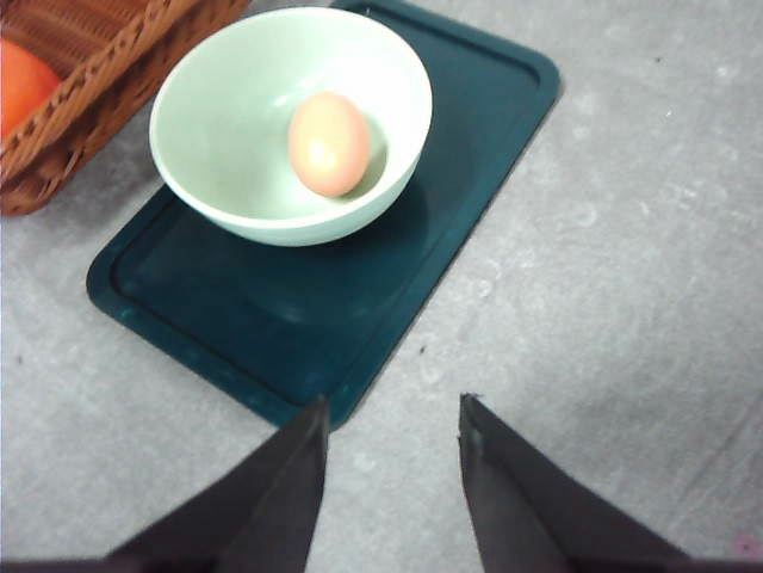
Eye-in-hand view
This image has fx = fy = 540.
**Question:** depth from camera for the tan egg near (330, 142)
**Answer:** Maybe 27.7 centimetres.

**Question:** Let me know whether the tan egg near (330, 142) exceeds 3 centimetres in width. (Y/N)
**Answer:** Y.

**Question:** Tell me the distance from the viewpoint to the green bowl near (227, 125).
**Answer:** Estimated at 29.6 centimetres.

**Question:** What's the distance to the tray near (358, 299) from the camera position?
**Answer:** 27.9 centimetres.

